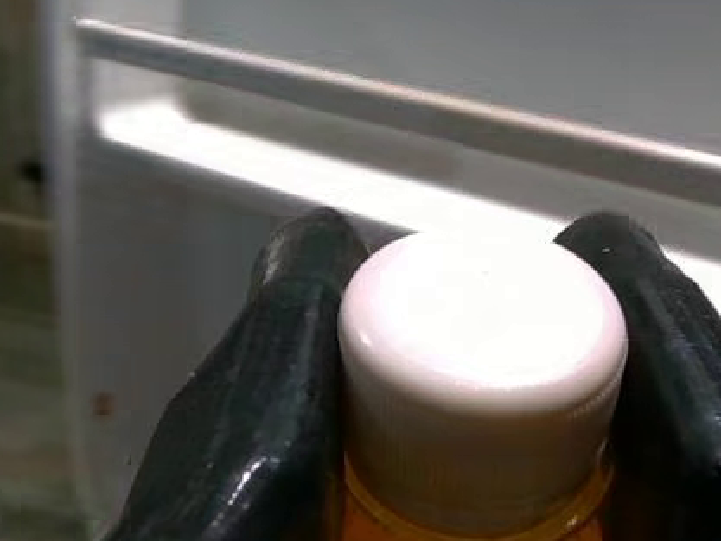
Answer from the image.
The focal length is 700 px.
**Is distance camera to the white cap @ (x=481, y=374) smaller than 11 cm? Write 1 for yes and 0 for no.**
1

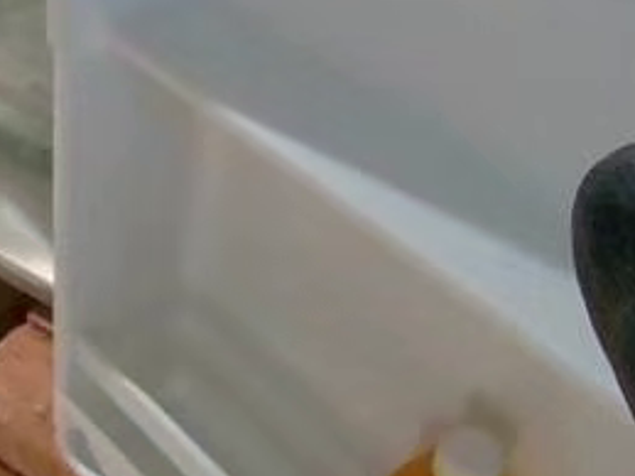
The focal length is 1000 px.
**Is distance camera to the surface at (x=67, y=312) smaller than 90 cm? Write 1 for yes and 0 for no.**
1

